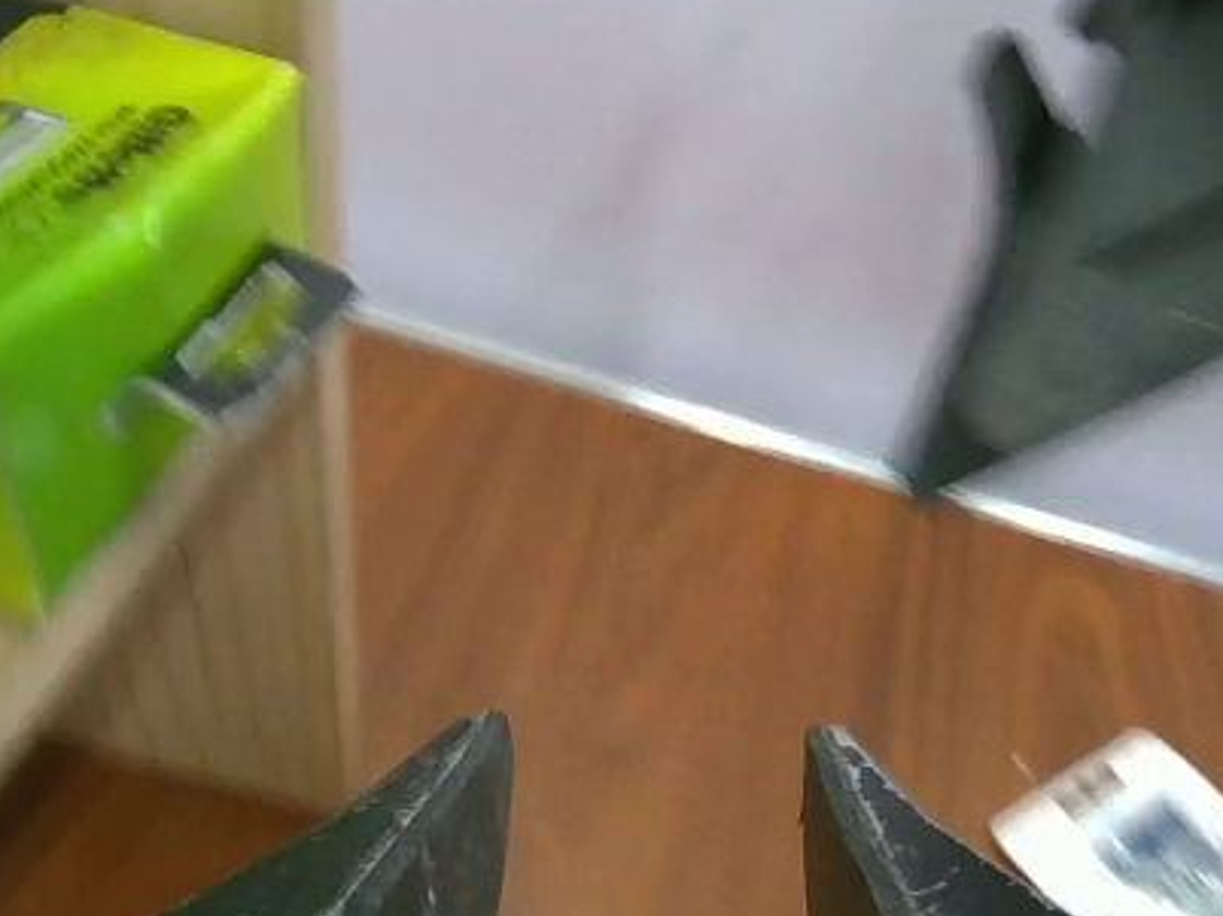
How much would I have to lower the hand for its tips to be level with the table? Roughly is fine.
To bring its tips level with the table, the hand must descend 252 mm.
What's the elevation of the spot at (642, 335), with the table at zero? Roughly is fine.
Relative to the table, the height of the spot at (642, 335) is 0 mm.
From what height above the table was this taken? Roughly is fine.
The camera is 374 mm above the table.
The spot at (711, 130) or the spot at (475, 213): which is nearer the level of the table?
The one that's lower is the spot at (475, 213).
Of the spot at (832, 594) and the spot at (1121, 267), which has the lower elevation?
Of the spot at (832, 594) and the spot at (1121, 267), the spot at (832, 594) is lower.
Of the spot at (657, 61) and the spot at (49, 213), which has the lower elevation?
The one that's lower is the spot at (657, 61).
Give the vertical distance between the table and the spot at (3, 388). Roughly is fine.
The spot at (3, 388) is 257 mm above the table.
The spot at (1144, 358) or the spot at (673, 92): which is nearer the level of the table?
The one that's lower is the spot at (673, 92).
